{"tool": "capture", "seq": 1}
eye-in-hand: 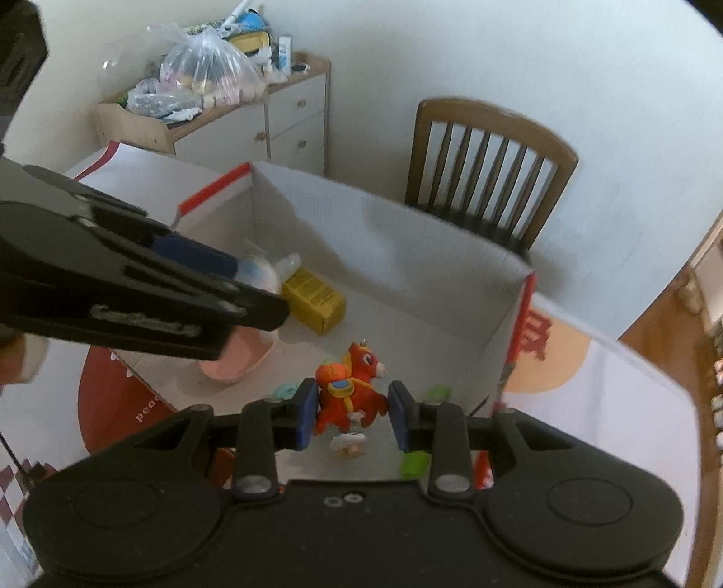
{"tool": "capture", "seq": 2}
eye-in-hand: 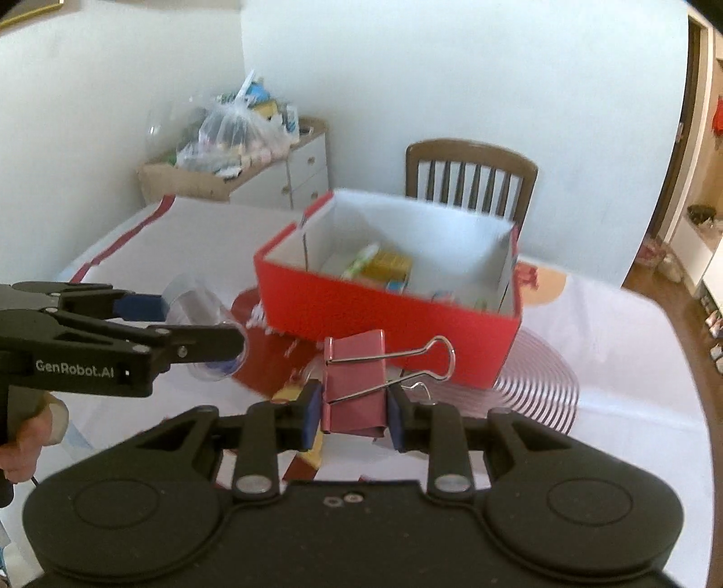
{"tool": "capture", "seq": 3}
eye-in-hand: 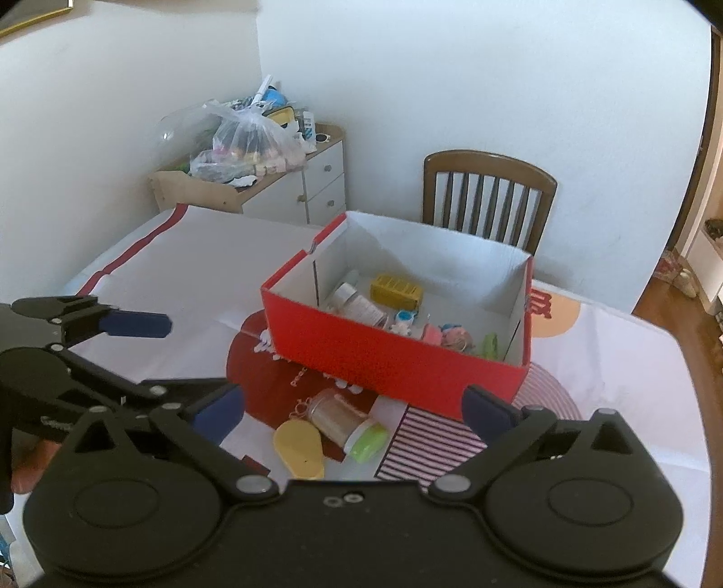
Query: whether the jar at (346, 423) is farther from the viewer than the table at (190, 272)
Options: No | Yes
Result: No
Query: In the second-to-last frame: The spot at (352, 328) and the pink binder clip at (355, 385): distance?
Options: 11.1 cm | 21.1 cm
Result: 21.1 cm
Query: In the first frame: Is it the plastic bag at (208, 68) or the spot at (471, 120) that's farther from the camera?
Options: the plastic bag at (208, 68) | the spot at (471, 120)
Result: the spot at (471, 120)
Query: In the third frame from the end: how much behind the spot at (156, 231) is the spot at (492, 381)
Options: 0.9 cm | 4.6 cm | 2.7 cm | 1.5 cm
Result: 4.6 cm
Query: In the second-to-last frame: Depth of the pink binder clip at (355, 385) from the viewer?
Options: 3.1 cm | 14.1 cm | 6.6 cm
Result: 14.1 cm
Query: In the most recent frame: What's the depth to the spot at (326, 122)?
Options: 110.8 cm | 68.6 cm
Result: 110.8 cm
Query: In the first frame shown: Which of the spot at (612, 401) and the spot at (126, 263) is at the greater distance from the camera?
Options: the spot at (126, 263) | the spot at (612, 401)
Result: the spot at (612, 401)
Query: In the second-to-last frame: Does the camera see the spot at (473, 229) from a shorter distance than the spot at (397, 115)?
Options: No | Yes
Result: Yes
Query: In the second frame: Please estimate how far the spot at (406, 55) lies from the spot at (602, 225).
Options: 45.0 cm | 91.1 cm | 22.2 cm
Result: 91.1 cm
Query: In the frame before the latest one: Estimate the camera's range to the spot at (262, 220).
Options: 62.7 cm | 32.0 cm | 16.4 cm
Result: 62.7 cm
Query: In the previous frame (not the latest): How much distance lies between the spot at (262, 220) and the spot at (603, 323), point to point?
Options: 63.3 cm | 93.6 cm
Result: 63.3 cm
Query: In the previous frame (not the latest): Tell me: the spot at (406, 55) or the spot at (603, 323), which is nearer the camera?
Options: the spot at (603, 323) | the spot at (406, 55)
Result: the spot at (603, 323)
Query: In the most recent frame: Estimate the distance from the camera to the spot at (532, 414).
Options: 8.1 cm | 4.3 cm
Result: 8.1 cm
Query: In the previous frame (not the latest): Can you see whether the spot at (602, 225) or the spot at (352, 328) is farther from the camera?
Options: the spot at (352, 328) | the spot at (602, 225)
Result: the spot at (602, 225)
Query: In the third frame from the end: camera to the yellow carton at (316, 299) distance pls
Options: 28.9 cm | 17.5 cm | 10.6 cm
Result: 28.9 cm
